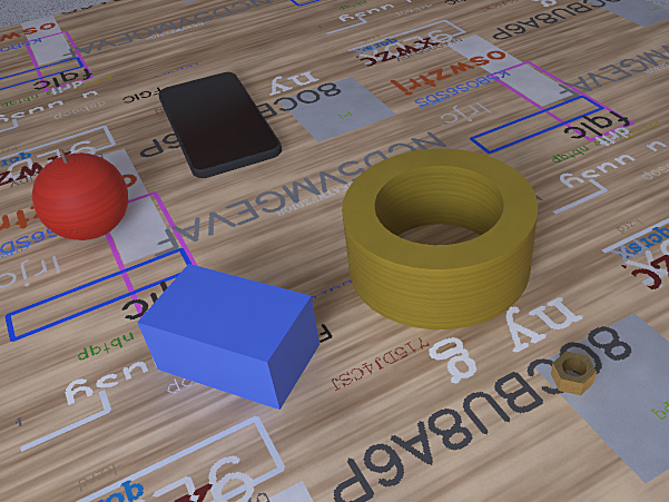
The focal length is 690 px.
depth from camera for the block located at 232,334 approximately 36 centimeters
Q: distance between the block located at 232,334 and the phone located at 218,125? approximately 27 centimeters
Depth reading at the nut located at 577,365? approximately 36 centimeters
What's the camera's distance to the surface at 277,292? approximately 37 centimeters
How far from the camera would you say the surface at 549,2 is? approximately 71 centimeters
Which is nearer to us in this shot, the phone located at 218,125 or the surface at 353,254? the surface at 353,254
How far into the scene is the surface at 222,122, counting from the camera? approximately 58 centimeters
Give me the range from the camera to the surface at 200,496. approximately 33 centimeters
